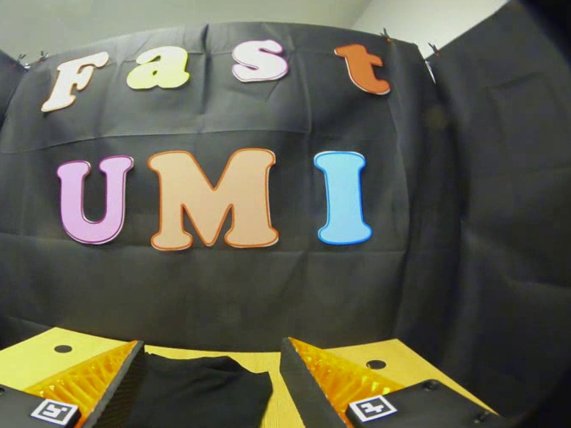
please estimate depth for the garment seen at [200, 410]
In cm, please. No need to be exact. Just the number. 33
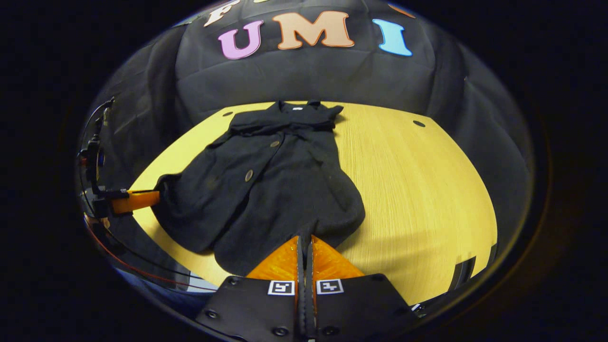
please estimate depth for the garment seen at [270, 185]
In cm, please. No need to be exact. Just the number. 24
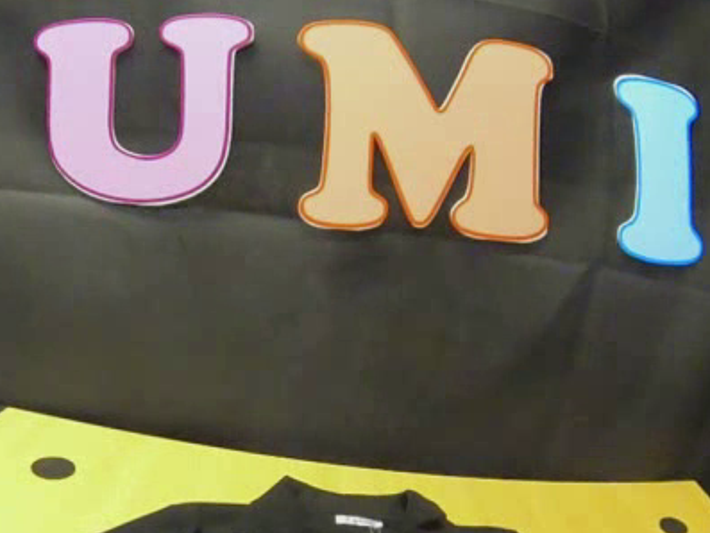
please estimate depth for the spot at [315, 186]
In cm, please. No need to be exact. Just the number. 70
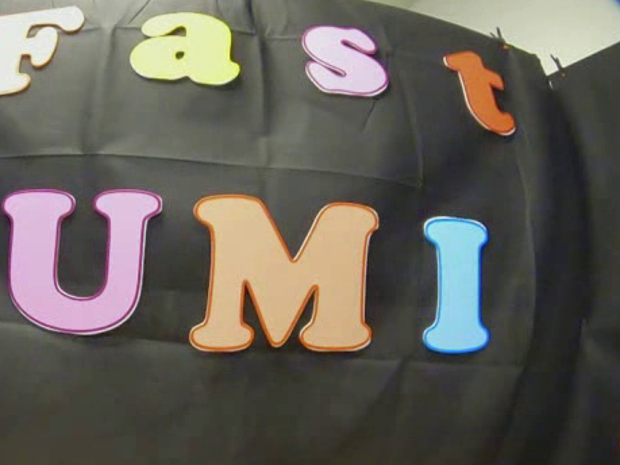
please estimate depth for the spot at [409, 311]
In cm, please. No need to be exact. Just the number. 78
